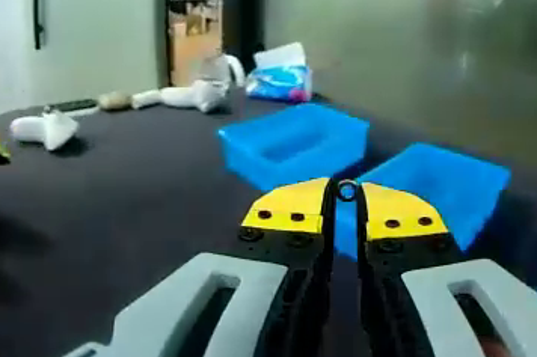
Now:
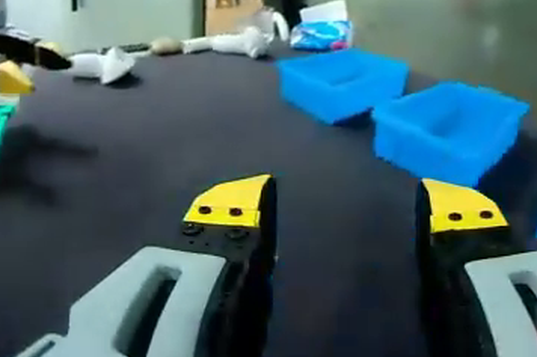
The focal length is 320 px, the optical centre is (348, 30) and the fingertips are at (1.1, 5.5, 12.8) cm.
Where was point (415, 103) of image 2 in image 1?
[383, 174]
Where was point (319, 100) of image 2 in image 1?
[265, 176]
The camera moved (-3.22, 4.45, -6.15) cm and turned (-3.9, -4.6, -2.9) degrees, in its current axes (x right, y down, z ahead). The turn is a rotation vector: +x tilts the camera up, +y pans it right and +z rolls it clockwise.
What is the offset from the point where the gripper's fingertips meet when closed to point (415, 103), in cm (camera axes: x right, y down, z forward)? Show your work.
In image 1: (383, 174)
Lens distortion: too large to triangulate
Depth by eye: about 35.9 cm
Right of the camera: about 7.8 cm
Down from the camera: about 8.4 cm
From the fingertips = (right, down, depth) - fingertips = (7.8, 8.4, 35.9) - (1.1, 5.5, 12.8) = (6.7, 2.9, 23.1) cm
Would the fingertips close on that exact spot? no
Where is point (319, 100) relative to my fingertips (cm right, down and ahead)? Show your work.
In image 1: (265, 176)
Lens distortion: too large to triangulate
Depth by eye: about 38.8 cm
Right of the camera = (x - centre x) * depth / focal length = (319 - 348) * 38.8 / 320 = -3.5 cm
Down from the camera = (y - centre y) * depth / focal length = (100 - 30) * 38.8 / 320 = 8.5 cm
From the fingertips = (right, down, depth) - fingertips = (-3.5, 8.5, 38.8) - (1.1, 5.5, 12.8) = (-4.6, 3.0, 26.0) cm
Would the fingertips close on that exact spot? no
